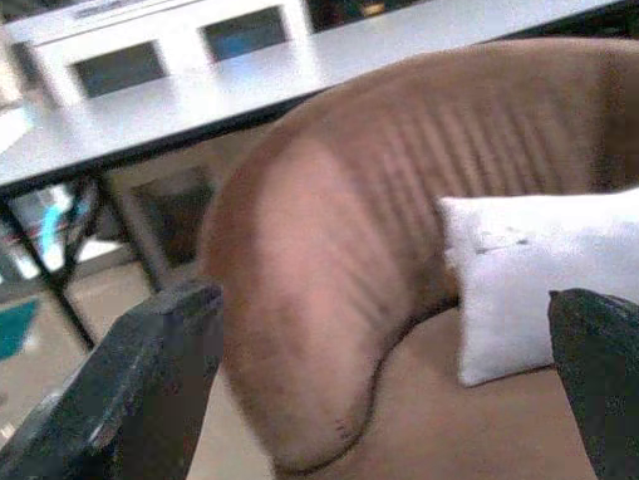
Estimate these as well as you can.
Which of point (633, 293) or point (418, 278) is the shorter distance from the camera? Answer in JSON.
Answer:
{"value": "point (633, 293)"}
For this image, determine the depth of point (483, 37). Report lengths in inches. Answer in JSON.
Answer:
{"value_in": 35.5}
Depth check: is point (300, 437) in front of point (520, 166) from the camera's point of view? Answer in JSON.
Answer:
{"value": true}
